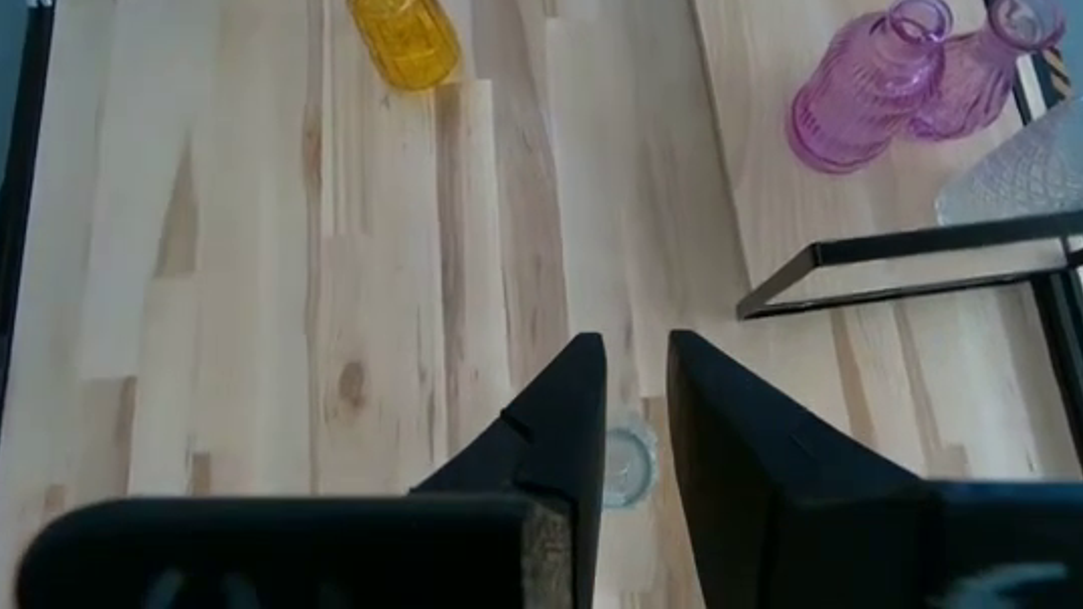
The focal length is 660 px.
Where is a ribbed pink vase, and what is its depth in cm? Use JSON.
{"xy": [874, 83], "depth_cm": 34.3}
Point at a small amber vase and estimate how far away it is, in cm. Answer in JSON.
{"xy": [398, 15], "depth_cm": 43.0}
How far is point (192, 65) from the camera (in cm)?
52.0
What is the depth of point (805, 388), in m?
0.436
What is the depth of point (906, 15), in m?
0.328
